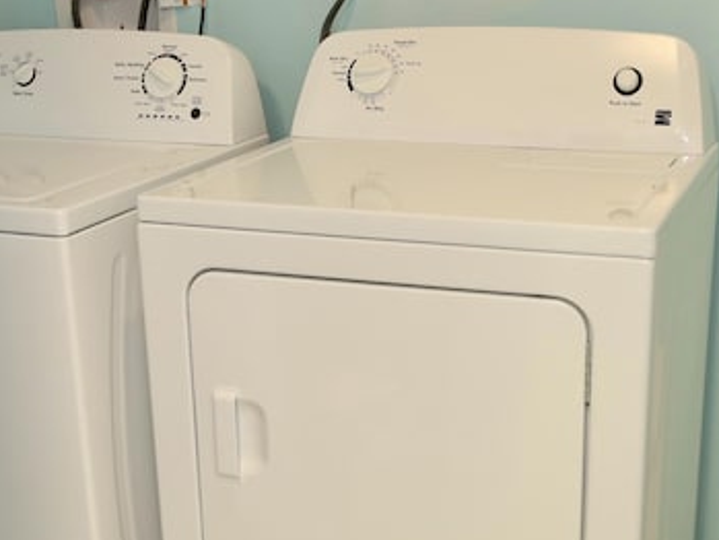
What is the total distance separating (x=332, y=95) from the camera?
2.11 m

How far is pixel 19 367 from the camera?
172 centimetres

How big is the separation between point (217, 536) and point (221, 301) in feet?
1.18

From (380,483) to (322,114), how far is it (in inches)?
29.8

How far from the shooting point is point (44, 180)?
184 cm

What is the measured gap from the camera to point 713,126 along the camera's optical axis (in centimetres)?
199

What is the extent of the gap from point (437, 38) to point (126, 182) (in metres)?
0.60

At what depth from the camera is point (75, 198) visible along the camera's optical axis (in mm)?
1707

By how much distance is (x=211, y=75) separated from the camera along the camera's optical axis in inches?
84.7

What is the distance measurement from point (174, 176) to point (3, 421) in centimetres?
45

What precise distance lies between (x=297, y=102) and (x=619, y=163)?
0.70 m

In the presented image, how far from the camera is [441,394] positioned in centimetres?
154

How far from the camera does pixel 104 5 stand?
8.25 feet

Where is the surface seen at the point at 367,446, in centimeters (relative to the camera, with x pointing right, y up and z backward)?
(1, -24, -160)

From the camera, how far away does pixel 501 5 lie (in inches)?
84.5

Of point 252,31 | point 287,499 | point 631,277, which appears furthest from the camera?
point 252,31

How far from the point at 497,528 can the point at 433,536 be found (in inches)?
3.6

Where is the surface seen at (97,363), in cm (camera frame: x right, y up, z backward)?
(-37, -13, -173)

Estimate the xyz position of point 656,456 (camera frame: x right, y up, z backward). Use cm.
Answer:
(40, -25, -159)

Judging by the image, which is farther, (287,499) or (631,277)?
(287,499)

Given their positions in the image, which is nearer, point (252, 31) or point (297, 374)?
point (297, 374)

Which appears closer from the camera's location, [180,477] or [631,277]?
[631,277]

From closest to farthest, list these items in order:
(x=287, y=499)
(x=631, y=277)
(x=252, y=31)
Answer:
(x=631, y=277) → (x=287, y=499) → (x=252, y=31)
